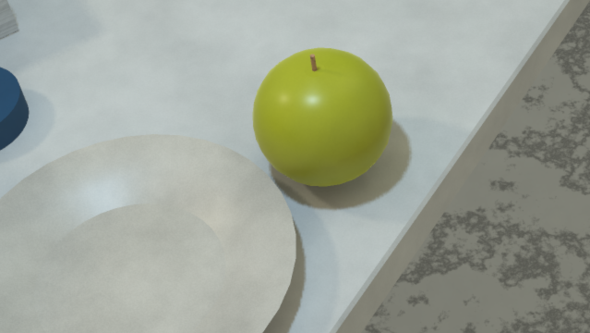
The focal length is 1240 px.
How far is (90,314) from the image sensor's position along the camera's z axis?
0.648 m

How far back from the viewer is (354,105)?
25.37 inches

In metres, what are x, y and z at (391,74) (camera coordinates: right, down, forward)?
(0.058, -0.055, 0.745)

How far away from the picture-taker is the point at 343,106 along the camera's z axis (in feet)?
2.108

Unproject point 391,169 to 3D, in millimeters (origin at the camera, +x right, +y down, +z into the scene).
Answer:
(54, 2, 693)

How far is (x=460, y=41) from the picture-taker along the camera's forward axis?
29.78 inches

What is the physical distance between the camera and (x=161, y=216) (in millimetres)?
687

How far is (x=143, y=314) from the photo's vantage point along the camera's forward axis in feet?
2.109

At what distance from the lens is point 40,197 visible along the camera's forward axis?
0.695m

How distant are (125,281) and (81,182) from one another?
0.239 ft

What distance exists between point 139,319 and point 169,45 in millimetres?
215

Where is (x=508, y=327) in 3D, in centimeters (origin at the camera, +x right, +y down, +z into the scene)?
(25.8, 19.5, 150.8)

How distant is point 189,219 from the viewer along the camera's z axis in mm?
683

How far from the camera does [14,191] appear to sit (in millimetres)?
695
